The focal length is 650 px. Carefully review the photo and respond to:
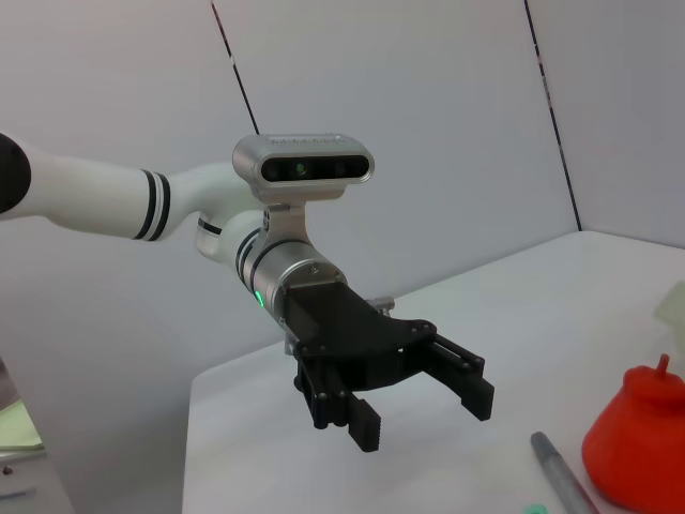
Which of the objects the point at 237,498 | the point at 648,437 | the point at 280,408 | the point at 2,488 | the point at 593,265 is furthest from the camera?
the point at 2,488

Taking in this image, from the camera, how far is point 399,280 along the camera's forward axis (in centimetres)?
92.6

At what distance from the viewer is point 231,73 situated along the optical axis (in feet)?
2.726

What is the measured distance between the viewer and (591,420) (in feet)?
1.594

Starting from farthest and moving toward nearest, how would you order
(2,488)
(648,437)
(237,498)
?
1. (2,488)
2. (237,498)
3. (648,437)

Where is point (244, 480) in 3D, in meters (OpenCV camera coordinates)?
(-0.090, 0.190, 0.558)

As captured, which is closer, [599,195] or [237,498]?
[237,498]

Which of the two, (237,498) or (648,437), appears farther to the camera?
(237,498)

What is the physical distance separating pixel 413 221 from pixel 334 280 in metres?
0.460

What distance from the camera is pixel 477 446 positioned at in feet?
1.631

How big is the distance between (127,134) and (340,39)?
0.977 ft

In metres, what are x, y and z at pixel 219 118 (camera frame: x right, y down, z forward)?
(-0.167, -0.181, 0.839)

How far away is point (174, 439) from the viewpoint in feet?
2.917

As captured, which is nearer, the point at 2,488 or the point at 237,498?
the point at 237,498

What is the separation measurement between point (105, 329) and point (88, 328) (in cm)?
2.1

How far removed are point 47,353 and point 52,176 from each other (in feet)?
1.422

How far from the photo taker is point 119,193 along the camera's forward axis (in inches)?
20.13

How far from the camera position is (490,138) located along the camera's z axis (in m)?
0.909

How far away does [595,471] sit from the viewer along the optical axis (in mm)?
396

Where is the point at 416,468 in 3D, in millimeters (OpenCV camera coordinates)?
(51, 159, 493)

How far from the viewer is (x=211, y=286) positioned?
874mm

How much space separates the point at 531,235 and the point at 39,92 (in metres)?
0.680

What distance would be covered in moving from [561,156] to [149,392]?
65.8cm
